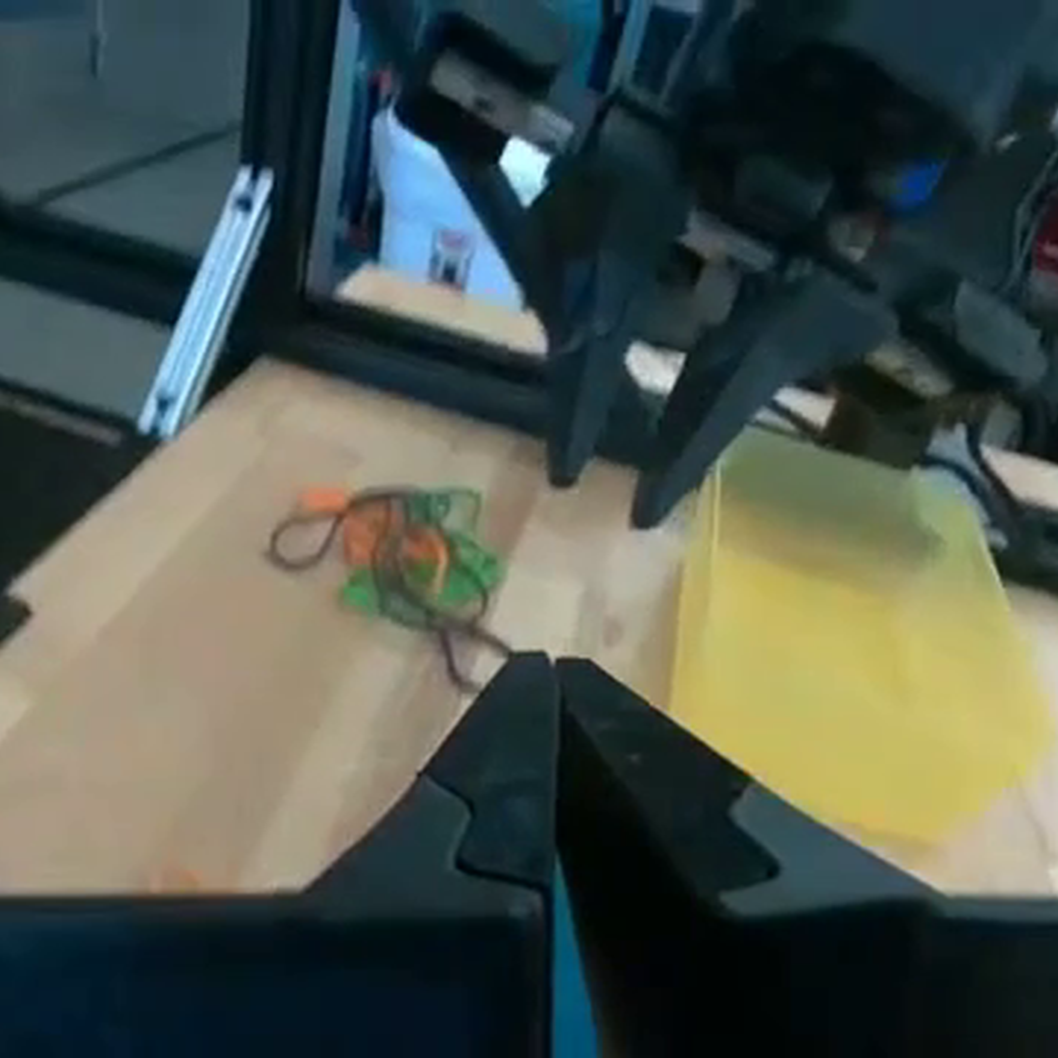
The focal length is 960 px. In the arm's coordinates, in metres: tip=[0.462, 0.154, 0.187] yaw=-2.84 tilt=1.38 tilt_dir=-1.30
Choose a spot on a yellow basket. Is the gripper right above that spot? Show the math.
Yellow basket: at (836, 715)
Spot straight below the gripper: below the picture
Offset right in the picture ≈ 0.140 m
Offset up in the picture ≈ 0.166 m
Picture right, in the arm's axes = (cos(yaw), sin(yaw)) = (cos(-2.84), sin(-2.84)) = (-0.955, -0.297)
Picture up, in the arm's axes = (-sin(yaw), cos(yaw)) = (0.297, -0.955)
Move = offset right · picture right + offset up · picture up = 0.140 · (-0.955, -0.297) + 0.166 · (0.297, -0.955) = (-0.084, -0.200) m
Goal = tip + move = (0.462, 0.154) + (-0.084, -0.200) = (0.378, -0.046) m
Distance to move = √((-0.084)² + (-0.200)²) = 0.217 m
Lined up (within 0.02 m)? 0.217 ≥ 0.02, so no
